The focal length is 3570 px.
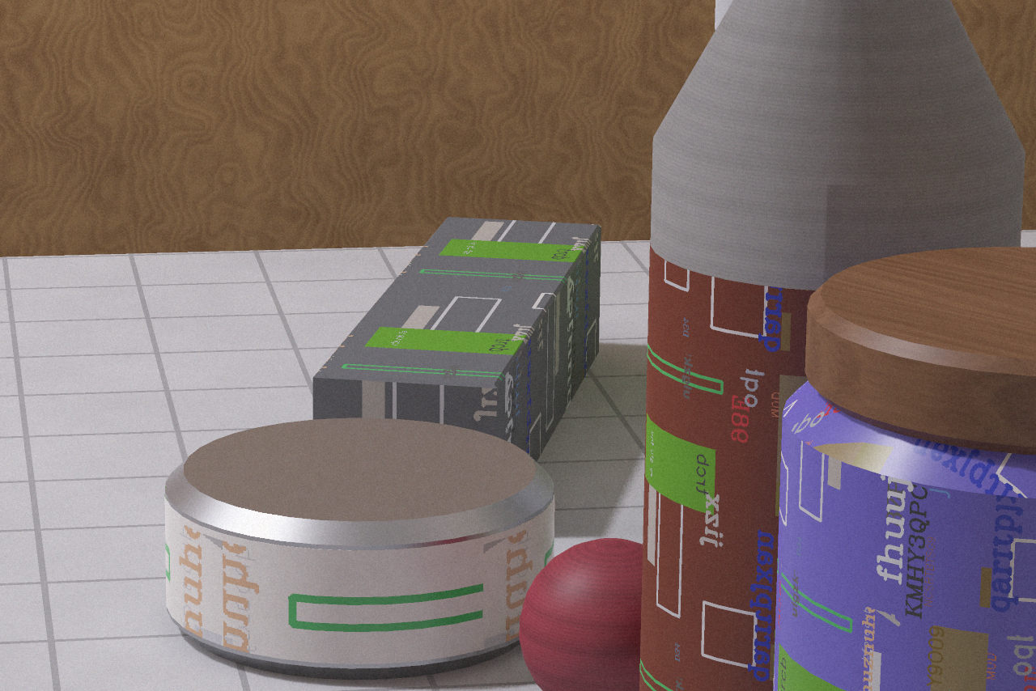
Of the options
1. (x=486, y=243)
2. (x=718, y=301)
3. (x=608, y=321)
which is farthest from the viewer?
(x=608, y=321)

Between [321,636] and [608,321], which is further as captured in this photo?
[608,321]

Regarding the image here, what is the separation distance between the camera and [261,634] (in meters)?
0.748

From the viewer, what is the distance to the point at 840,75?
614 millimetres

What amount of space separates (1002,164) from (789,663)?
10.6cm

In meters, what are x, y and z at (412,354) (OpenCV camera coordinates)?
(-0.025, 0.002, 0.858)

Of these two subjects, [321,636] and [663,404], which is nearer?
[663,404]

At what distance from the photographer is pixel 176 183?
124.0 cm

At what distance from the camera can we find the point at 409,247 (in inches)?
44.32

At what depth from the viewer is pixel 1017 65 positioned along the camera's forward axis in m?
1.280

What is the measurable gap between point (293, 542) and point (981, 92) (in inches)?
7.53

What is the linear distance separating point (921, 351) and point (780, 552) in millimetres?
53

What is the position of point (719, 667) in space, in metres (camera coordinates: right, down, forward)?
(0.036, 0.058, 0.639)

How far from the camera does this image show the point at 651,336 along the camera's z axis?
0.645 metres

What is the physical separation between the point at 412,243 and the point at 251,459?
481 millimetres

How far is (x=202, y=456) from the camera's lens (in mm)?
784

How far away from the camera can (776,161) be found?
613 mm
